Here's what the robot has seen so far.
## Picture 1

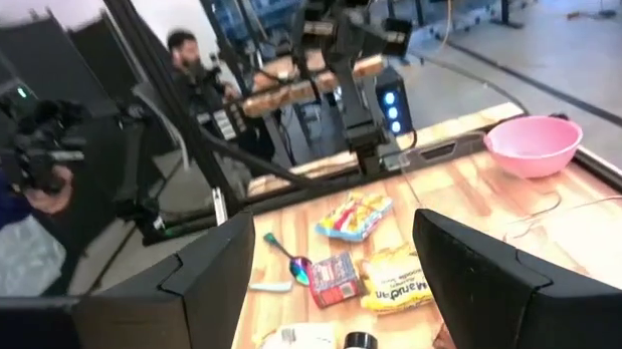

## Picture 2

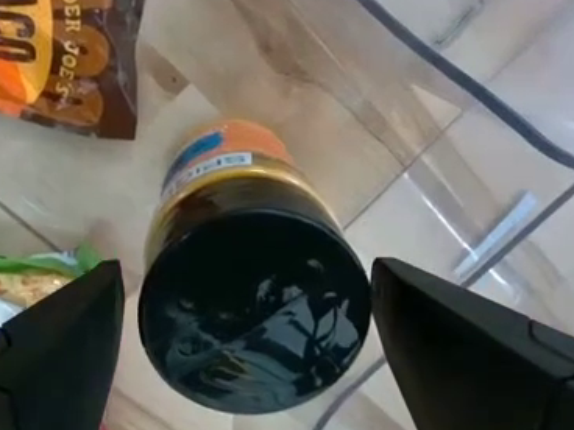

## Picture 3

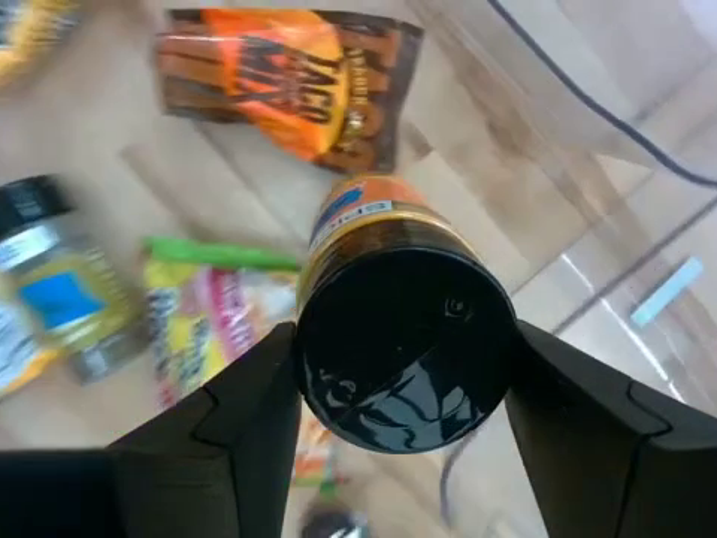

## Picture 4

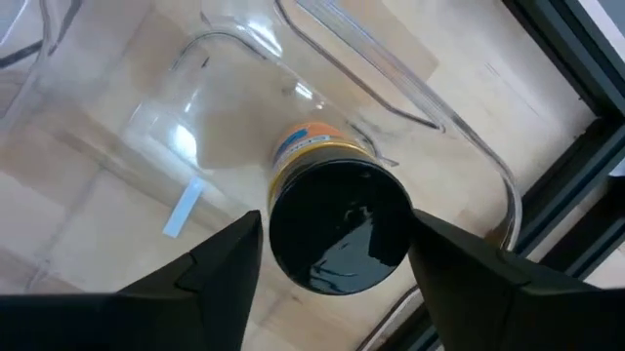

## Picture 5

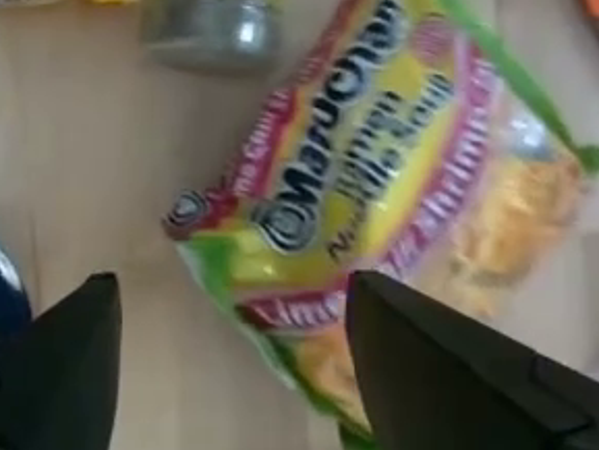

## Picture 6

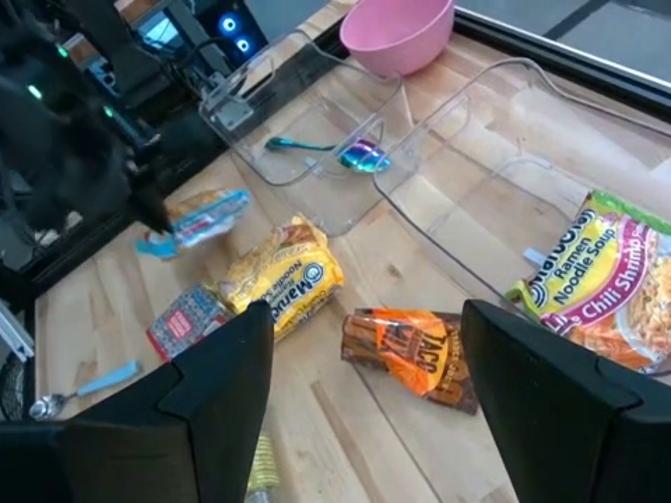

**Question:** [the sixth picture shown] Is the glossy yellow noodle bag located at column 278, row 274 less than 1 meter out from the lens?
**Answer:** Yes.

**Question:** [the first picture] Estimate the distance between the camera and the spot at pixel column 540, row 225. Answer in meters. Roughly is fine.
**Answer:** 0.5

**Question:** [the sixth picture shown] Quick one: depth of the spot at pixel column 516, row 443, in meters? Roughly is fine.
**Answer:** 0.1

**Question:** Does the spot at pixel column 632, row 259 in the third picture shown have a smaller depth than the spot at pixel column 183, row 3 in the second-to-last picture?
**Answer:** No.

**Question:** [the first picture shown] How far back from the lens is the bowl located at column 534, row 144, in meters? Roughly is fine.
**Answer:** 0.6

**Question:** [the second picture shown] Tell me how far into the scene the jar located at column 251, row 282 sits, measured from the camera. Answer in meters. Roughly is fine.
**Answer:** 0.1

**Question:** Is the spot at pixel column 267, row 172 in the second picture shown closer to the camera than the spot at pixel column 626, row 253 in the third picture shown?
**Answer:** Yes.

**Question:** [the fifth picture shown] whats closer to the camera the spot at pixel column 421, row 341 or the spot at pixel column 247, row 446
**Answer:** spot at pixel column 421, row 341

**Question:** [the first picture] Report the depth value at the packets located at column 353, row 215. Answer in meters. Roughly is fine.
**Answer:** 0.6

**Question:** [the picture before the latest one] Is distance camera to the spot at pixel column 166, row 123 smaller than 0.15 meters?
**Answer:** No.

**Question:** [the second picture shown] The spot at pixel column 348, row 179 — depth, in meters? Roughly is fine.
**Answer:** 0.2

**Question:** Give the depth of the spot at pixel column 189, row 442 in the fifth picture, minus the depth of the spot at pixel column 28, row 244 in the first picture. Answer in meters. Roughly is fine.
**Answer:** -2.0

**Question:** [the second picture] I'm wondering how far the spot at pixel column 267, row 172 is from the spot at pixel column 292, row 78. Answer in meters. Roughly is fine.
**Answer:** 0.1

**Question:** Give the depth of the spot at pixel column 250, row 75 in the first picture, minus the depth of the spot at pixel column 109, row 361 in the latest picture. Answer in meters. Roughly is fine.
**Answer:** 1.5

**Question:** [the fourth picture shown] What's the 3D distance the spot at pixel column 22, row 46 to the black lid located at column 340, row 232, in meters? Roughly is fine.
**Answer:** 0.2

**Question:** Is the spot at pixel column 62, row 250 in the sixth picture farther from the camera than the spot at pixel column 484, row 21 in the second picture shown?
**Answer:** Yes.

